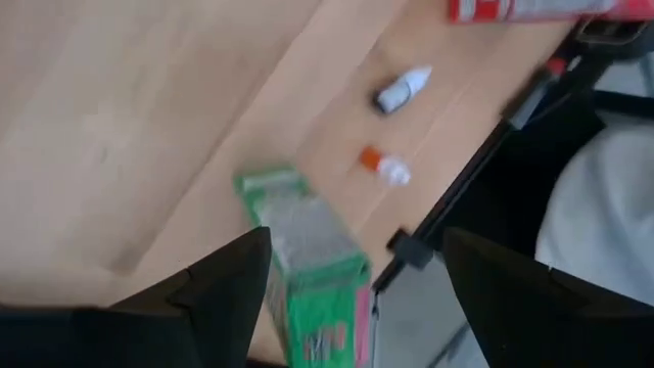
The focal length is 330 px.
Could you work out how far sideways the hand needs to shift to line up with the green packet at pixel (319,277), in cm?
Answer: 1.4 cm left
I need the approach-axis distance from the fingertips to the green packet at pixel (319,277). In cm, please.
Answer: 1.8 cm
